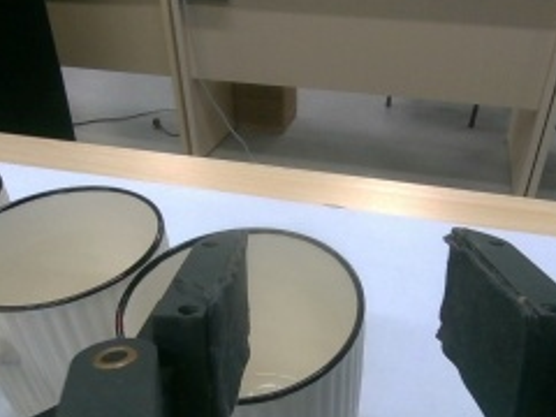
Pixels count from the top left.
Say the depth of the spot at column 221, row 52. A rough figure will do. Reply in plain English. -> The camera is 1714 mm from the spot at column 221, row 52.
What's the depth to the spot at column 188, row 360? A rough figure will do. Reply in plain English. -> I'd say 73 mm.
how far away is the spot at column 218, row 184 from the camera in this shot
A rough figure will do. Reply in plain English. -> The spot at column 218, row 184 sits about 489 mm away.
